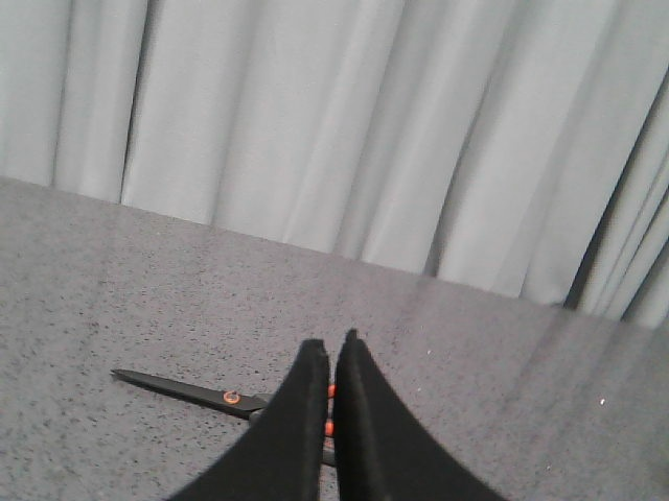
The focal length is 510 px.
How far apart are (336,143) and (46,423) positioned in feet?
1.33

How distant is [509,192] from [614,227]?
201 mm

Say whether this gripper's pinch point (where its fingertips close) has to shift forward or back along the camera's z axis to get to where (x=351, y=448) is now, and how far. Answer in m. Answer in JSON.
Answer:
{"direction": "back", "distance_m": 0.033}

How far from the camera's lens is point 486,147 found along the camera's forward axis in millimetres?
665

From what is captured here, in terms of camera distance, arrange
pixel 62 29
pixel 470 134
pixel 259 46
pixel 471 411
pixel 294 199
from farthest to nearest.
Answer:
pixel 470 134
pixel 294 199
pixel 259 46
pixel 62 29
pixel 471 411

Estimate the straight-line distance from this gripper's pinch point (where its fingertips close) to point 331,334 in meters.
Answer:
0.37

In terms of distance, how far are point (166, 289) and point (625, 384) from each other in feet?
1.68

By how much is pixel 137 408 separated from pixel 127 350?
59 millimetres

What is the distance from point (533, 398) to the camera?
1.627 ft

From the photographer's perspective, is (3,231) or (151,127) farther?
(151,127)

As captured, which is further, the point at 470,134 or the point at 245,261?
the point at 470,134

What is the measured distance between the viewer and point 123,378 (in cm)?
34.4

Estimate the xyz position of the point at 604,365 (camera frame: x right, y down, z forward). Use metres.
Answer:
(0.319, 0.162, 0.616)

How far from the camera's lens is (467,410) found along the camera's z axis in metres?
0.44

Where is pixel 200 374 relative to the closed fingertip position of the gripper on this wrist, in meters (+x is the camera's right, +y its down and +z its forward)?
(-0.098, 0.072, 0.259)

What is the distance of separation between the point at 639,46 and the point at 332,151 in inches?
16.69

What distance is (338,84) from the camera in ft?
1.88

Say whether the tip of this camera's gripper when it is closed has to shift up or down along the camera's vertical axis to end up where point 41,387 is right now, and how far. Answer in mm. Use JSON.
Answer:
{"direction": "down", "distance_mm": 64}

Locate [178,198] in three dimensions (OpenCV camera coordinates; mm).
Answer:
(-184, -36, 604)

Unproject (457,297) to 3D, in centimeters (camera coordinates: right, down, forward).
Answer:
(15.7, 8.8, 66.5)

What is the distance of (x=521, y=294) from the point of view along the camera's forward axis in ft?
2.60

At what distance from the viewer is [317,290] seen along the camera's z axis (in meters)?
0.56

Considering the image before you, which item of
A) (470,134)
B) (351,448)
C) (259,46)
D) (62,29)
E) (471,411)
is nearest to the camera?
(351,448)

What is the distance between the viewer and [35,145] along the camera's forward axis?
0.55m

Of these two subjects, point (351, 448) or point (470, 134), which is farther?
point (470, 134)

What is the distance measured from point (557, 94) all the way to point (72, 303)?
57.2cm

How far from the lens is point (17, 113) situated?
53.7 cm
